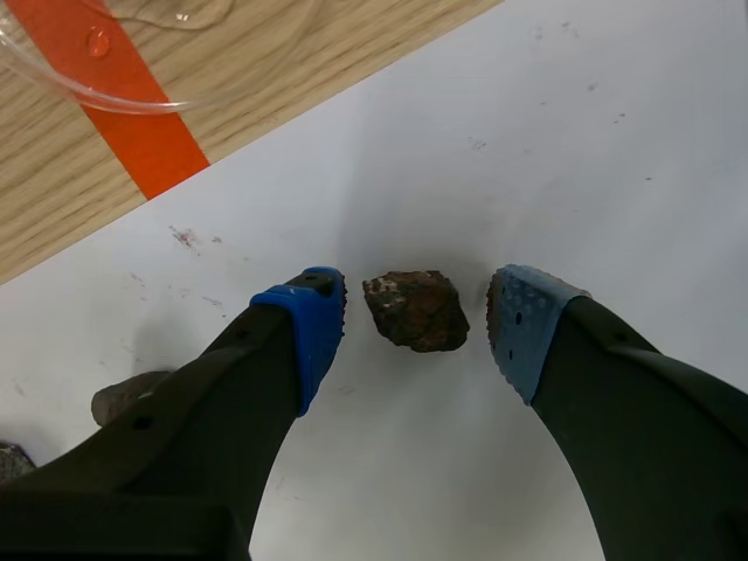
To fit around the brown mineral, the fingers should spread 22 millimeters.
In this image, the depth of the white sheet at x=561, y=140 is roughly 105 millimeters.
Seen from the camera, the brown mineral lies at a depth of 114 millimeters.
